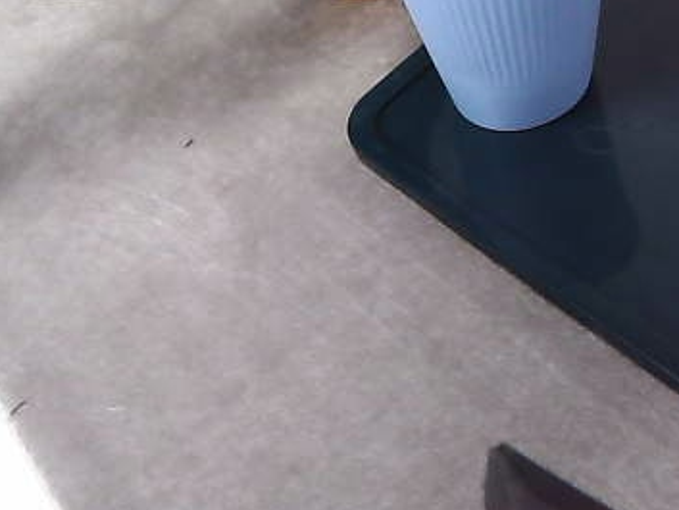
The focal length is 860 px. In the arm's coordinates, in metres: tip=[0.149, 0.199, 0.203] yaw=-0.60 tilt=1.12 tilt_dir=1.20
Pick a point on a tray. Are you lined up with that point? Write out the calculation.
Tray: at (658, 212)
Going straight down, the gripper lands: below the picture
Error right in the picture ~ 0.092 m
Error up in the picture ~ 0.159 m
Picture right, in the arm's axes = (cos(yaw), sin(yaw)) = (cos(-0.60), sin(-0.60)) = (0.825, -0.565)
Picture up, in the arm's axes = (-sin(yaw), cos(yaw)) = (0.565, 0.825)
Move = error right * picture right + error up * picture up = 0.092 * (0.825, -0.565) + 0.159 * (0.565, 0.825) = (0.166, 0.079) m
New position = tip + move = (0.149, 0.199) + (0.166, 0.079) = (0.315, 0.278) m
Distance to move = sqrt(0.166**2 + 0.079**2) = 0.184 m
Lined up (within 0.02 m)? 0.184 >= 0.02, so no
